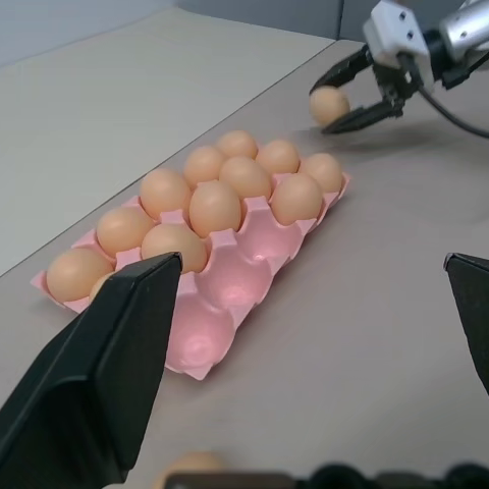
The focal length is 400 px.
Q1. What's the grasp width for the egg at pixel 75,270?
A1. approx. 3.6 cm

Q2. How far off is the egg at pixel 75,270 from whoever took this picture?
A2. approx. 24.1 cm

